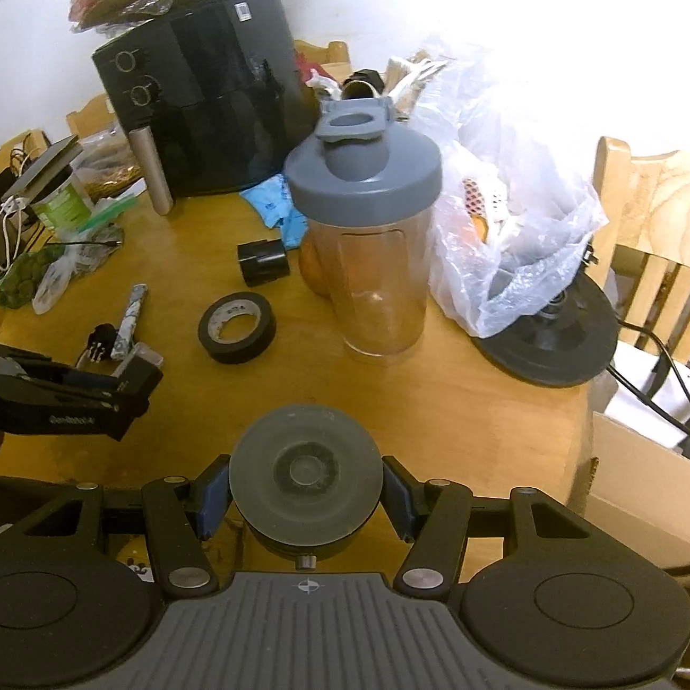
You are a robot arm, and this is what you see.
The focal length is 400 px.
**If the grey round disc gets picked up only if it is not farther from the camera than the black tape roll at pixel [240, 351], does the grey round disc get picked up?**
yes

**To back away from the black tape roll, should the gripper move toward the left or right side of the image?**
right

